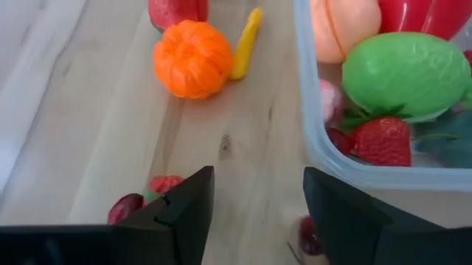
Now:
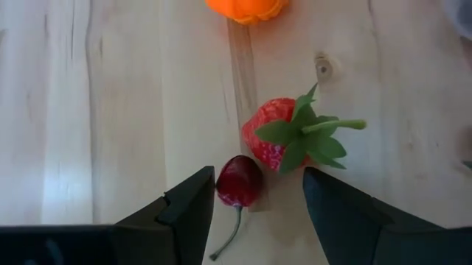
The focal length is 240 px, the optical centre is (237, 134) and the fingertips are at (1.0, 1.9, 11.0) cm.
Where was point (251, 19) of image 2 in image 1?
[183, 96]
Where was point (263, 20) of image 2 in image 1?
[194, 99]
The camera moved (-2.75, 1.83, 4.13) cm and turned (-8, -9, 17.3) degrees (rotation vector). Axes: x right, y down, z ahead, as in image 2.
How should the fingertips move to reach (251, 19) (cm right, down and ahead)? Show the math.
In image 1: (183, 96)
Lens distortion: small
Without the rotation = (183, 96) rotated by (8, 9, -17.3) degrees = (206, 75)
Parallax in y = 75 - 19 = 56 px
Pixels from centre = 75 - 134 = -59 px
Depth = (focal length * move down - pixels from centre * move ahead) / parallax = (240 * 1.83 - (-59) * 4.13) / 56 = (439.2 - (-243.67)) / 56 = 682.87 / 56 = 12.2 cm
Right of the camera = (x - centre x) * depth / focal length = (251 - 237) * 12.2 / 240 = 0.7 cm
Down from the camera = (y - centre y) * depth / focal length = (19 - 134) * 12.2 / 240 = -5.8 cm
Offset = (right, down, depth) - fingertips = (0.7, -5.8, 12.2) - (1.0, 1.9, 11.0) = (-0.3, -7.7, 1.2) cm
If I closed now, would that point be between the fingertips? no
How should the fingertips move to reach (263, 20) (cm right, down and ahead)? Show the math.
In image 1: (194, 99)
Lens distortion: small
Without the rotation = (194, 99) rotated by (8, 9, -17.3) degrees = (217, 74)
Parallax in y = 74 - 20 = 54 px
Pixels from centre = 74 - 134 = -60 px
Depth = (focal length * move down - pixels from centre * move ahead) / parallax = (240 * 1.83 - (-60) * 4.13) / 54 = (439.2 - (-247.8)) / 54 = 687 / 54 = 12.7 cm
Right of the camera = (x - centre x) * depth / focal length = (263 - 237) * 12.7 / 240 = 1.4 cm
Down from the camera = (y - centre y) * depth / focal length = (20 - 134) * 12.7 / 240 = -6.0 cm
Offset = (right, down, depth) - fingertips = (1.4, -6.0, 12.7) - (1.0, 1.9, 11.0) = (0.4, -7.9, 1.7) cm
If I closed now, would that point be between the fingertips? no
